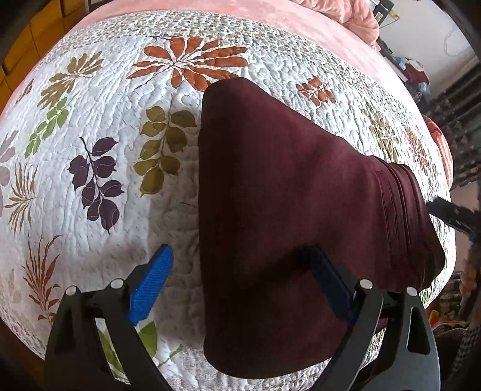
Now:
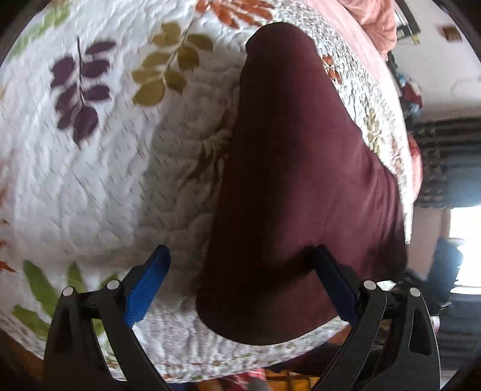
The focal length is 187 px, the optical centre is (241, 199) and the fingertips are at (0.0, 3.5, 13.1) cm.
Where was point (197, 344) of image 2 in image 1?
[226, 376]
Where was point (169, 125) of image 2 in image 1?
[173, 206]
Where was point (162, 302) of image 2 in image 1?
[191, 342]
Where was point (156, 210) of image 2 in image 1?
[177, 273]
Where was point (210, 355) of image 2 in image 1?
[240, 385]
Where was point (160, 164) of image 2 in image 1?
[172, 237]
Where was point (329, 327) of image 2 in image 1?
[372, 349]
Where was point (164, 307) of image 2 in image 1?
[194, 346]
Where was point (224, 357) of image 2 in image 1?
[255, 387]
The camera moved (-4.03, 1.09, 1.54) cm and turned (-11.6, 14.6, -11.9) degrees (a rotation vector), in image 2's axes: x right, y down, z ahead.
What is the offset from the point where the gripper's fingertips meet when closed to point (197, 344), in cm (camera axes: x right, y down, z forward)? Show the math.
In image 1: (226, 376)
Lens distortion: too large to triangulate
Depth by eye ≈ 11.4 cm
Right of the camera ≈ -3.6 cm
Down from the camera ≈ 11.7 cm
From the fingertips = (right, down, depth) − fingertips = (-3.6, 11.7, 11.4) − (0.0, 3.5, 13.1) = (-3.6, 8.2, -1.7) cm
Between the fingers? no
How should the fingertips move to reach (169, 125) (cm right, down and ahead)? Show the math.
In image 1: (173, 206)
Lens distortion: too large to triangulate
Depth by eye ≈ 11.1 cm
Right of the camera ≈ -4.8 cm
Down from the camera ≈ -4.9 cm
From the fingertips = (right, down, depth) − fingertips = (-4.8, -4.9, 11.1) − (0.0, 3.5, 13.1) = (-4.8, -8.4, -2.0) cm
Between the fingers? no
